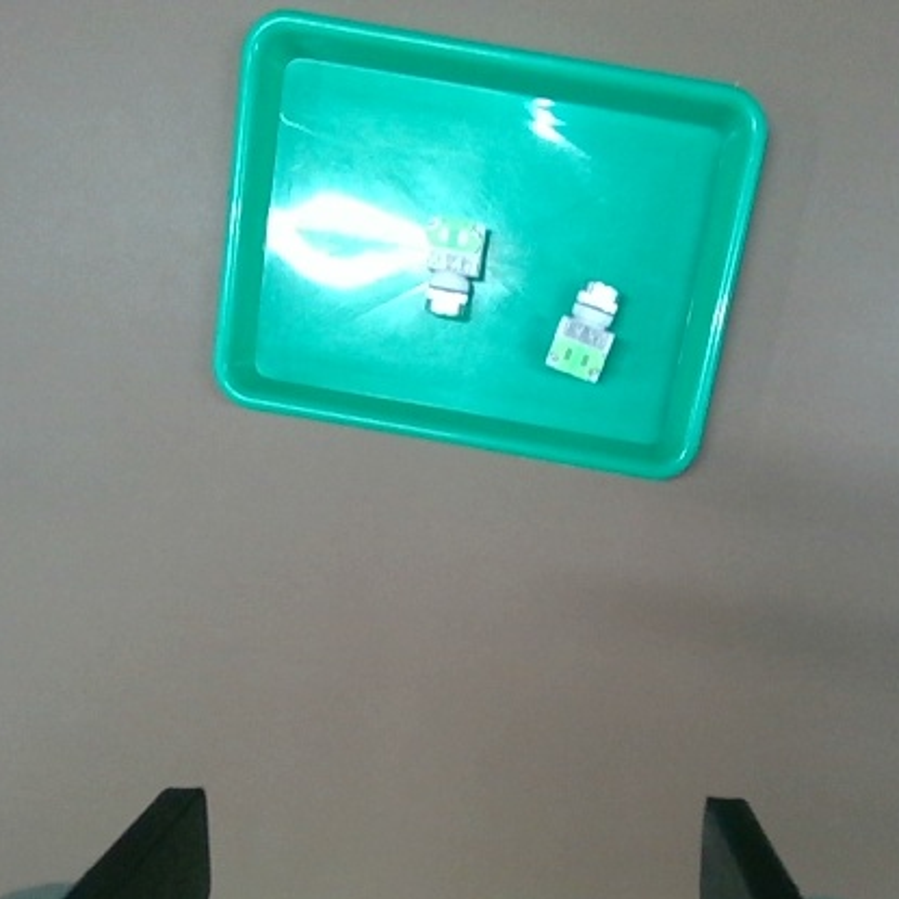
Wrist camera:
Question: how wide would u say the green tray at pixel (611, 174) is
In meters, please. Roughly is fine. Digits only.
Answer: 0.33

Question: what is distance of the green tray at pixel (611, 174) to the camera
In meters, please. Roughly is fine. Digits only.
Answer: 0.56

